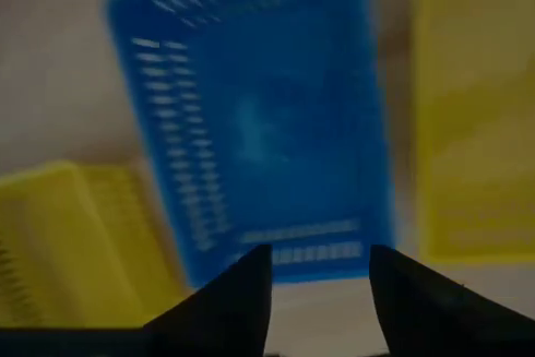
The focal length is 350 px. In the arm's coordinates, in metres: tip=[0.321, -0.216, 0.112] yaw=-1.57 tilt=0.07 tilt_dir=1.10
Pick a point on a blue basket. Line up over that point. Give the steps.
Blue basket: pixel (250, 72)
Where the gripper would land: (322, 172)
Error right in the picture: about -0.042 m
Error up in the picture: about 0.059 m
Picture right, in the arm's axes = (cos(yaw), sin(yaw)) = (cos(-1.57), sin(-1.57)) = (0.001, -1.000)
Picture up, in the arm's axes = (-sin(yaw), cos(yaw)) = (1.000, 0.001)
Move = error right * picture right + error up * picture up = -0.042 * (0.001, -1.000) + 0.059 * (1.000, 0.001) = (0.059, 0.042) m
Target = tip + move = (0.321, -0.216) + (0.059, 0.042) = (0.380, -0.174) m
Length of the move = sqrt(0.059^2 + 0.042^2) = 0.072 m
Lined up before moving (within 0.02 m)? 0.072 >= 0.02, so no
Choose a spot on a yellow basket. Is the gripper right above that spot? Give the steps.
Yellow basket: pixel (51, 246)
Where the gripper would land: (322, 172)
Error right in the picture: about -0.201 m
Error up in the picture: about -0.061 m
Picture right, in the arm's axes = (cos(yaw), sin(yaw)) = (cos(-1.57), sin(-1.57)) = (0.001, -1.000)
Picture up, in the arm's axes = (-sin(yaw), cos(yaw)) = (1.000, 0.001)
Move = error right * picture right + error up * picture up = -0.201 * (0.001, -1.000) + (-0.061) * (1.000, 0.001) = (-0.061, 0.201) m
Target = tip + move = (0.321, -0.216) + (-0.061, 0.201) = (0.260, -0.015) m
Length of the move = sqrt((-0.061)^2 + 0.201^2) = 0.210 m
Lined up (within 0.02 m)? 0.210 >= 0.02, so no
